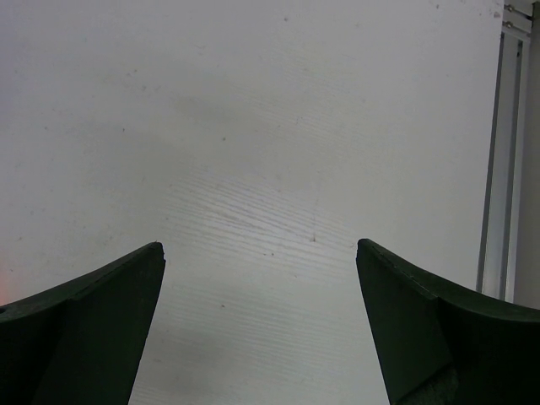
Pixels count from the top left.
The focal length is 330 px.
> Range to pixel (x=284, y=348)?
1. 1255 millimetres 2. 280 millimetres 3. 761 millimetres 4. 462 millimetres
2
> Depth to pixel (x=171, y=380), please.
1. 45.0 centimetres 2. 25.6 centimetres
2
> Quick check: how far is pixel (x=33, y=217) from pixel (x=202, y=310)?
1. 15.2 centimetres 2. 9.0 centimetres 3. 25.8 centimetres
1
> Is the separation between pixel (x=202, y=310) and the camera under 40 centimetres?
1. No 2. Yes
2
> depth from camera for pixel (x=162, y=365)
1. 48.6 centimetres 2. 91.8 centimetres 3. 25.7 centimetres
3
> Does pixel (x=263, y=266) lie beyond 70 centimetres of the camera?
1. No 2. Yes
1
